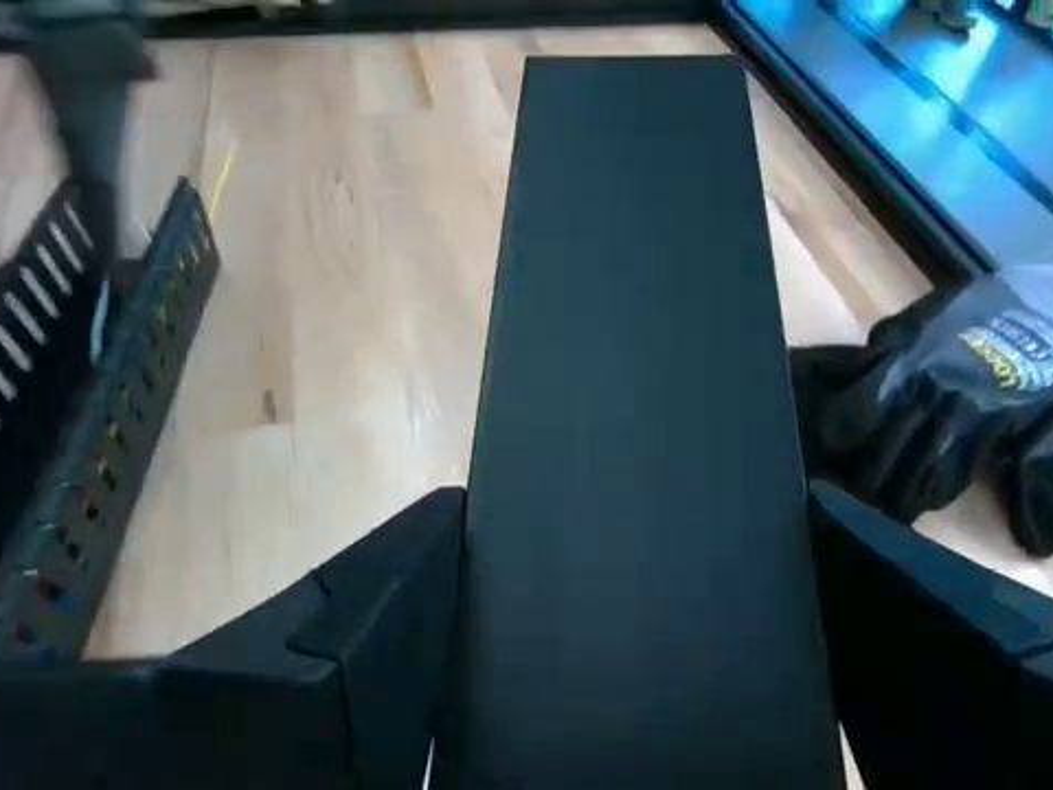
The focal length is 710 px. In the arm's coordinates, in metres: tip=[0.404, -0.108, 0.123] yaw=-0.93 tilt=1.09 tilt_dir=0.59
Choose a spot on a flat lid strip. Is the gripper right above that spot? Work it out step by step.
Flat lid strip: pixel (635, 376)
Where the gripper would land: (633, 517)
Error right in the picture ≈ -0.001 m
Error up in the picture ≈ 0.015 m
Picture right, in the arm's axes = (cos(yaw), sin(yaw)) = (cos(-0.93), sin(-0.93)) = (0.598, -0.802)
Picture up, in the arm's axes = (-sin(yaw), cos(yaw)) = (0.802, 0.598)
Move = error right × picture right + error up × picture up = -0.001 × (0.598, -0.802) + 0.015 × (0.802, 0.598) = (0.011, 0.010) m
Target = tip + move = (0.404, -0.108) + (0.011, 0.010) = (0.415, -0.098) m
Distance to move = √(0.011² + 0.010²) = 0.015 m
Lined up (within 0.02 m)? 0.015 < 0.02, so yes
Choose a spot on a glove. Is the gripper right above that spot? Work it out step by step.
Glove: pixel (1003, 396)
Where the gripper would land: (633, 517)
Error right in the picture ≈ 0.170 m
Error up in the picture ≈ 0.124 m
Picture right, in the arm's axes = (cos(yaw), sin(yaw)) = (cos(-0.93), sin(-0.93)) = (0.598, -0.802)
Picture up, in the arm's axes = (-sin(yaw), cos(yaw)) = (0.802, 0.598)
Move = error right × picture right + error up × picture up = 0.170 × (0.598, -0.802) + 0.124 × (0.802, 0.598) = (0.201, -0.062) m
Target = tip + move = (0.404, -0.108) + (0.201, -0.062) = (0.605, -0.170) m
Distance to move = √(0.201² + (-0.062)²) = 0.210 m
Lined up (within 0.02 m)? 0.210 ≥ 0.02, so no
